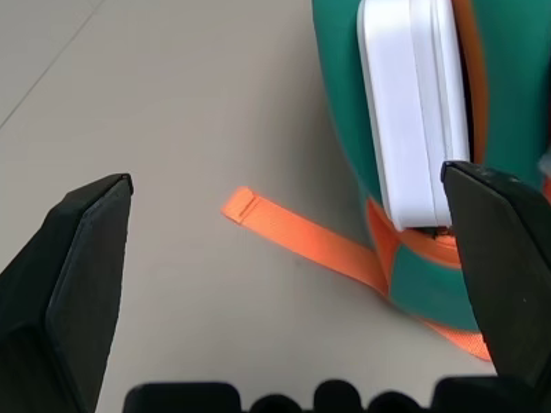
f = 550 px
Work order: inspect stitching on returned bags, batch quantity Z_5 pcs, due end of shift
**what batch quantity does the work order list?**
Z_5 pcs

**Can you measure the surface at (117, 163) to the surface at (548, 110)? I need it in inches. Round it.**
13 in

**Between the surface at (92, 324) and the white pencil case at (415, 102), how much farther out is the latter? I need it in inches. Round it.**
3 in

**How far away from the viewer does the surface at (347, 4) sit? I need it in inches. Round it.**
7 in

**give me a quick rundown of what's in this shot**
Two black gripper fingers are over a plain beige surface, with a white case on a teal and orange item that has an orange strap sticking out.

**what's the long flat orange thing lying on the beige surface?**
It looks like a fabric strap.

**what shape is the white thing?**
It's an elongated rectangle with rounded corners.

